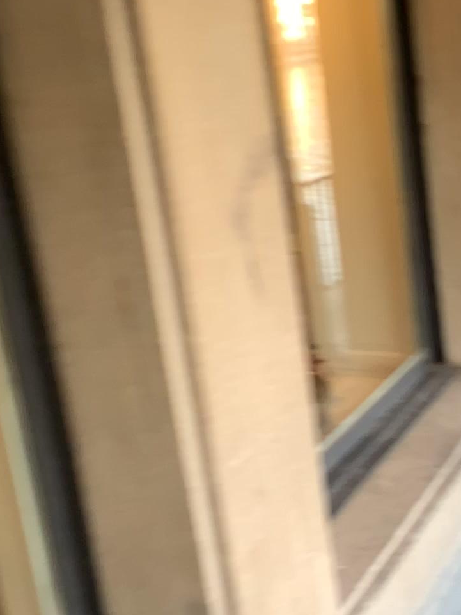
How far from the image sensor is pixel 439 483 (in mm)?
2156

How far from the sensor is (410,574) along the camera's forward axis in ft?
6.45

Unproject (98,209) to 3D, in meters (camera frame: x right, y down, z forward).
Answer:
(-0.16, -0.12, 1.26)

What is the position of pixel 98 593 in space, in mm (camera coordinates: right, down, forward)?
(-186, 405, 1448)

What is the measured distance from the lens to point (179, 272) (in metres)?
1.28

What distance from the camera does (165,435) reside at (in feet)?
4.29

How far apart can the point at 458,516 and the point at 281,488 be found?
85cm

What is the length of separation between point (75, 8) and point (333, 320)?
1.92 meters

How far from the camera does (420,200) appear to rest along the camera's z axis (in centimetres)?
268

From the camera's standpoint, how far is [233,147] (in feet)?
4.52

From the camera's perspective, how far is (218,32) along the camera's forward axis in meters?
1.35

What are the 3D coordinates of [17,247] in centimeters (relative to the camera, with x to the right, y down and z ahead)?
(-28, -8, 134)

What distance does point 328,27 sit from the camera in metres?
2.74

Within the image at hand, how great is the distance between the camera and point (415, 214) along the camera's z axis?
2728 millimetres
